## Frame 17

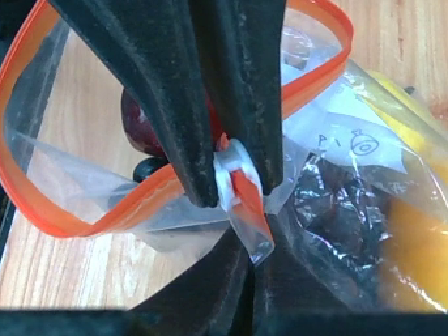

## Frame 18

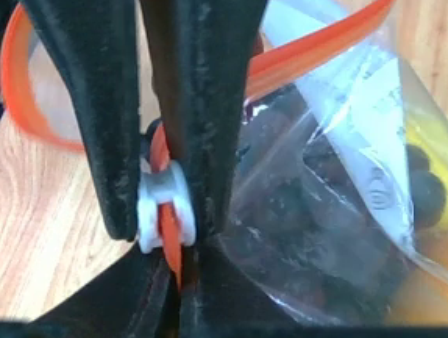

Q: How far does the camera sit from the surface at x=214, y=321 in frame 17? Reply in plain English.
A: The scene depth at the surface at x=214, y=321 in frame 17 is 74mm.
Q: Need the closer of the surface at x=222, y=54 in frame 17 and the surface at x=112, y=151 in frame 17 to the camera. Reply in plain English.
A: Of the surface at x=222, y=54 in frame 17 and the surface at x=112, y=151 in frame 17, the lower depth value goes to the surface at x=222, y=54 in frame 17.
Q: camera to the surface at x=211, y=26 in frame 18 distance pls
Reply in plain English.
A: Along the camera's viewing axis, the surface at x=211, y=26 in frame 18 is 78mm out.
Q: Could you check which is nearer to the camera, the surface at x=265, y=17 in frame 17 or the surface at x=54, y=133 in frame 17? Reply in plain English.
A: Looking at the surface at x=265, y=17 in frame 17 and the surface at x=54, y=133 in frame 17, the camera sits closer to the surface at x=265, y=17 in frame 17.
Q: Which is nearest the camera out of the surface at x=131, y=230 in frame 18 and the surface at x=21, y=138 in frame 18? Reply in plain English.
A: For the surface at x=131, y=230 in frame 18 versus the surface at x=21, y=138 in frame 18, closer to the camera is the surface at x=131, y=230 in frame 18.
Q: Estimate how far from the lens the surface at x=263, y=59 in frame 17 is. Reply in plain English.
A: The surface at x=263, y=59 in frame 17 sits 95mm from the camera.
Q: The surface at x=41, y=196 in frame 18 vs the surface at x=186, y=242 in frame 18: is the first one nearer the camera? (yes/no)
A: no
